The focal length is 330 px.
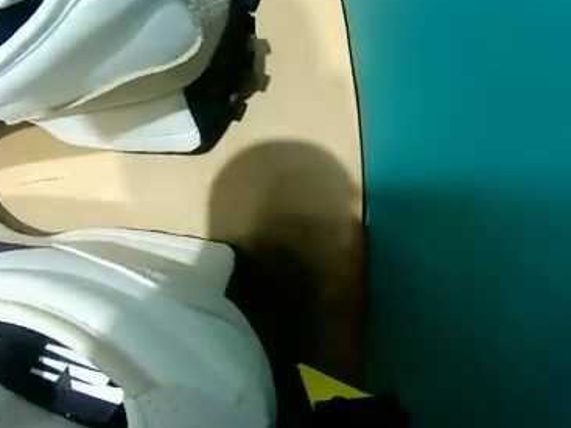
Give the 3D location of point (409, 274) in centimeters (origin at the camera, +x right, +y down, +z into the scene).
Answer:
(4.6, 2.1, 11.4)

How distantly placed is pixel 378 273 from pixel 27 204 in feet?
0.594

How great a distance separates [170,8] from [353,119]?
4.19 inches

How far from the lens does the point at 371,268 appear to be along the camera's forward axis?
153 millimetres

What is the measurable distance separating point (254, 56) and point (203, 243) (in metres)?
0.090

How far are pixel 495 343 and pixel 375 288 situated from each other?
82 millimetres

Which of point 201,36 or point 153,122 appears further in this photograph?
point 153,122

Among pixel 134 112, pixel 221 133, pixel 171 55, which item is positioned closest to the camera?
pixel 171 55

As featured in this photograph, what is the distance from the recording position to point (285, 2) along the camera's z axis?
0.148 metres

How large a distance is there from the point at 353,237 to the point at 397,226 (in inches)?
1.36

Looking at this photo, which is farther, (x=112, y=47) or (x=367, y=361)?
(x=367, y=361)

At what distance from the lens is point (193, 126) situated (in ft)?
0.417

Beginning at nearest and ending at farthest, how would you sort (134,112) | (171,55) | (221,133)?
(171,55) → (134,112) → (221,133)

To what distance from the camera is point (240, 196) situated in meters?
0.149

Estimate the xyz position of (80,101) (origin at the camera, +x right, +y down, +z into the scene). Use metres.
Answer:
(-0.063, -0.037, 0.085)

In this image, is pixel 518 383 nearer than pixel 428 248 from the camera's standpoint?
Yes

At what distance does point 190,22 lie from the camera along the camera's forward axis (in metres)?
0.074

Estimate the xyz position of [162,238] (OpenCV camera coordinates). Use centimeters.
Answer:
(-5.3, 1.0, 13.5)

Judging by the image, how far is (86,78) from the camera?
0.074 m

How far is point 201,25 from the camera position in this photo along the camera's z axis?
78 mm

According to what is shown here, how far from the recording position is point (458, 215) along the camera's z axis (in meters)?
0.084

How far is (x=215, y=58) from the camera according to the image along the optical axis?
0.103 meters

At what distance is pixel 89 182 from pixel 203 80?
3.11 inches
